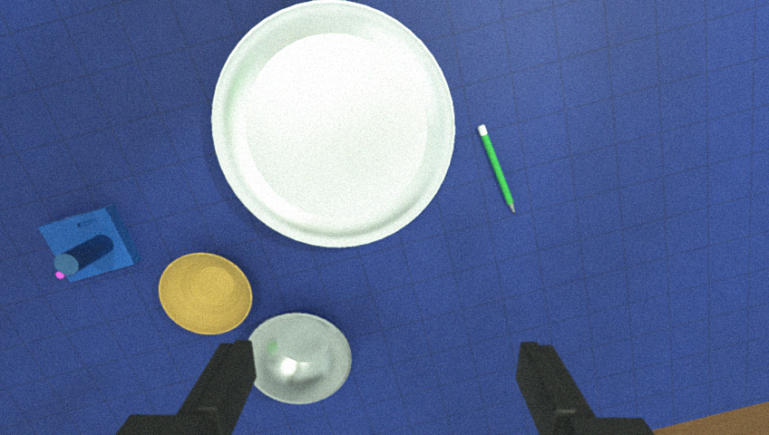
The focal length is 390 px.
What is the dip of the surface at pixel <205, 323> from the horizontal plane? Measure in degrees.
49
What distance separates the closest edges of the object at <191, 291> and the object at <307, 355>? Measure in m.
0.016
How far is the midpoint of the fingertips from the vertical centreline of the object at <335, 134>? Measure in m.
0.068
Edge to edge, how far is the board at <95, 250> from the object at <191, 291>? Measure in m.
0.035
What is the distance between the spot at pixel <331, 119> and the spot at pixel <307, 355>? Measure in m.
0.270
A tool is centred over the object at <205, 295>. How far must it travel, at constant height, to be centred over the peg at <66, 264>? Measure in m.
0.112
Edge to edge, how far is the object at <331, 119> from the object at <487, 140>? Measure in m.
0.035
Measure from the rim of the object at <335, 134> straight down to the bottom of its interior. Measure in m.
0.026
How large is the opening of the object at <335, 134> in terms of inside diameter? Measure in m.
0.219
